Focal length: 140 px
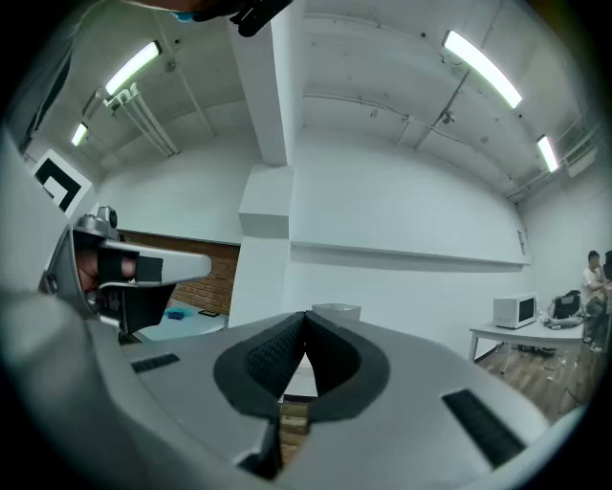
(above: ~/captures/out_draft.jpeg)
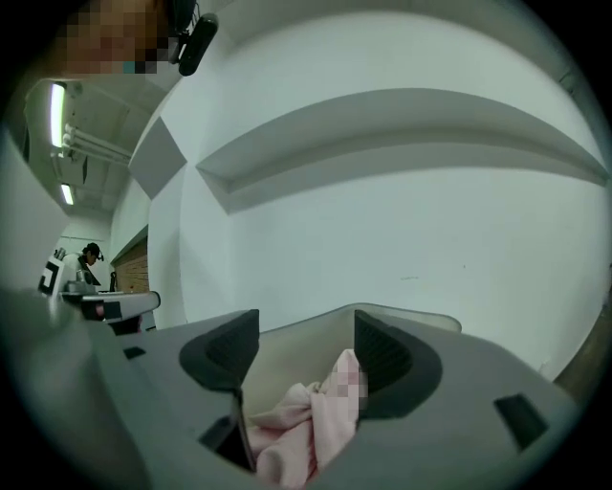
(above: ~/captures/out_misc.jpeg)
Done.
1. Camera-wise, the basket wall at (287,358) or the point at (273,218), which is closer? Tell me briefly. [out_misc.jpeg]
Going with the basket wall at (287,358).
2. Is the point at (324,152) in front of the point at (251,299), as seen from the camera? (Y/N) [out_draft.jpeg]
N.
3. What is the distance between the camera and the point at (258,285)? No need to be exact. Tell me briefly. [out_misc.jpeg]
Roughly 0.5 m.
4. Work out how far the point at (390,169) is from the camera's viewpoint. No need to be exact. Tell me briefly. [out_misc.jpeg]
About 0.3 m.
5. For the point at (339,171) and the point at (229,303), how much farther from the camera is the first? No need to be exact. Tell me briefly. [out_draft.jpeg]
Estimated 0.2 m.
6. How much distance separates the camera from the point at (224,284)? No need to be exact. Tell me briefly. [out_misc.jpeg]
I'd say 0.5 m.
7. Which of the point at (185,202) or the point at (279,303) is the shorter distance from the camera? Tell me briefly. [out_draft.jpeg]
the point at (279,303)
